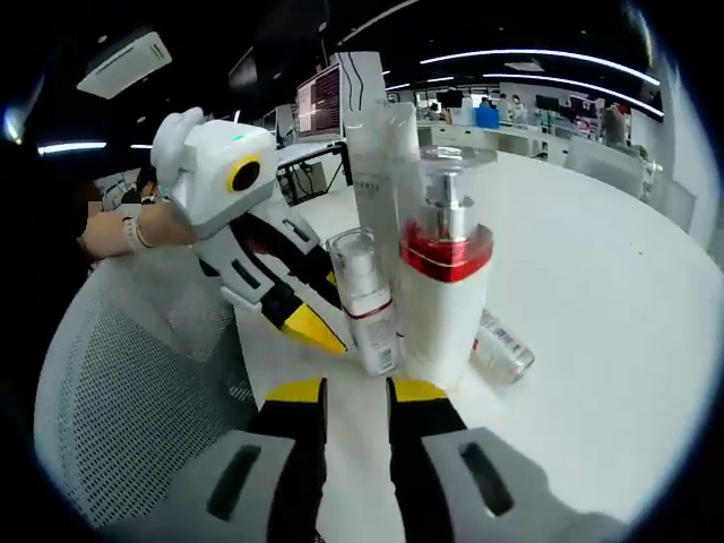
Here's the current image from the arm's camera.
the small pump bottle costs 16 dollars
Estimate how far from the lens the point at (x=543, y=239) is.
29.1 centimetres.
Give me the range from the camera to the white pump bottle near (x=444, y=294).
10.0 centimetres.
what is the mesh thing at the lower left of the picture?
looks like the mesh back of a chair
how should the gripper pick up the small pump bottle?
gently, around the body, keeping it upright
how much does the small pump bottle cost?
16 dollars
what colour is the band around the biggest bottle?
red
